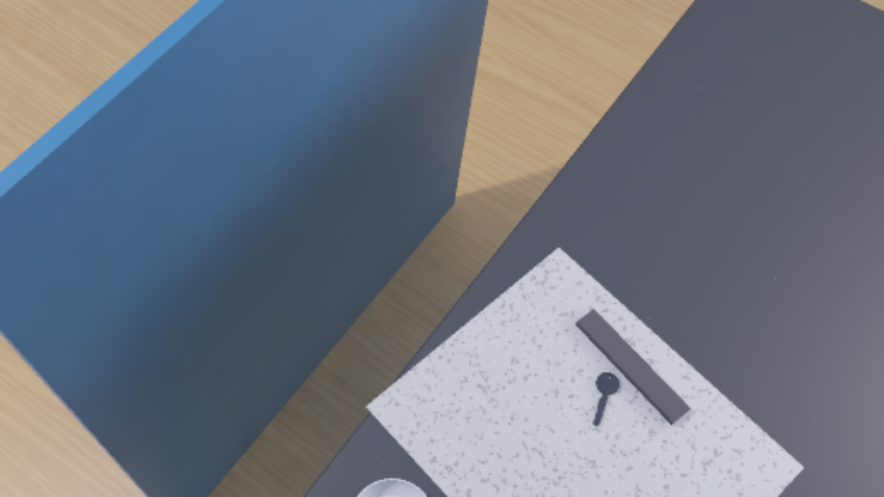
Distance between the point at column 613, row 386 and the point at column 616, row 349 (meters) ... 0.037
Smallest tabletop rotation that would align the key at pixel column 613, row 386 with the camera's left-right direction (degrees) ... 60
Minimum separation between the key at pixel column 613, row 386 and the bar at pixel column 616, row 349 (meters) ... 0.008
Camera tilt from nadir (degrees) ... 30
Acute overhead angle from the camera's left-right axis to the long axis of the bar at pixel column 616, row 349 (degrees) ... 50
